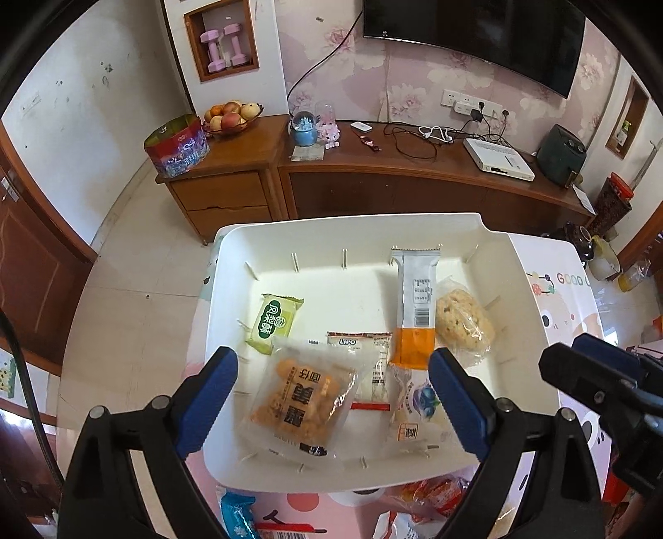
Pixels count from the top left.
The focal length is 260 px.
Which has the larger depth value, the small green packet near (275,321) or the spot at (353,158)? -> the spot at (353,158)
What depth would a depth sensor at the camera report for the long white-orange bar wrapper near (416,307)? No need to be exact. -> around 249 mm
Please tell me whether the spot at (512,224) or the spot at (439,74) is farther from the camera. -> the spot at (512,224)
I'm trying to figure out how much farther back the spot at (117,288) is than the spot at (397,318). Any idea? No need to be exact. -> around 835 mm
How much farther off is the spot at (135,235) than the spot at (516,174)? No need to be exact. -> around 450 mm
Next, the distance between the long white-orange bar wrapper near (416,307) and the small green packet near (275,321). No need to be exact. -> around 149 mm
